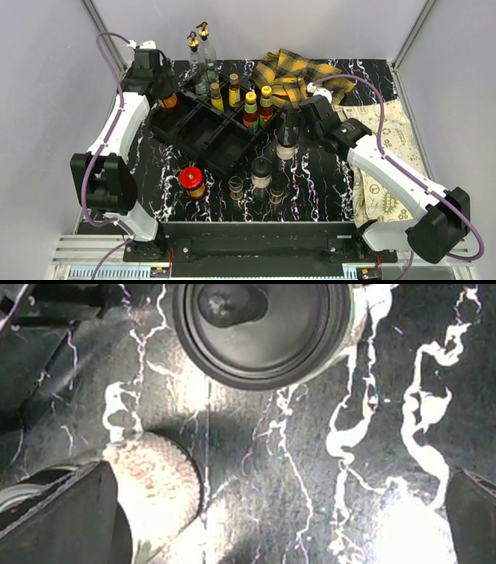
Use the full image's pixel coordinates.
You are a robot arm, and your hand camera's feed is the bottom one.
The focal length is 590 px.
I need the approach-axis distance from the fingertips to the black-capped shaker near 265,299.

7.5 cm.

Give me the side offset to the black-capped shaker near 265,299, measured from the fingertips.

0.4 cm left.

